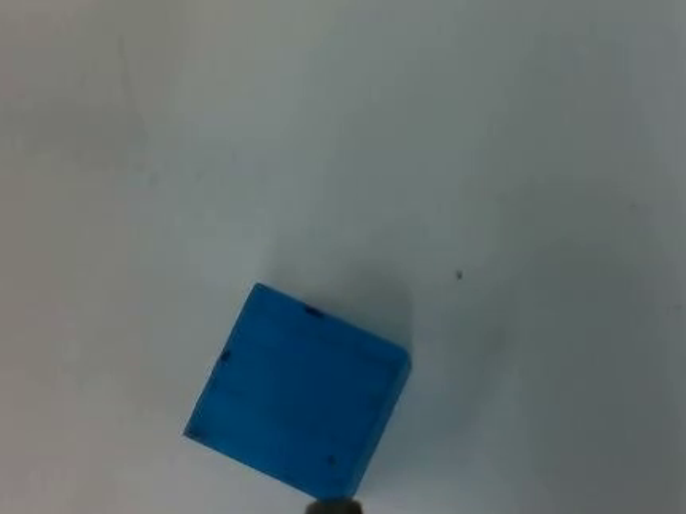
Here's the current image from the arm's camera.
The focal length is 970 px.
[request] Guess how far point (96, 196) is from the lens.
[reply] The z-distance from the camera to point (96, 196) is 13.9 inches.
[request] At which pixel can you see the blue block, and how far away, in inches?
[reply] (298, 414), 11.0 inches
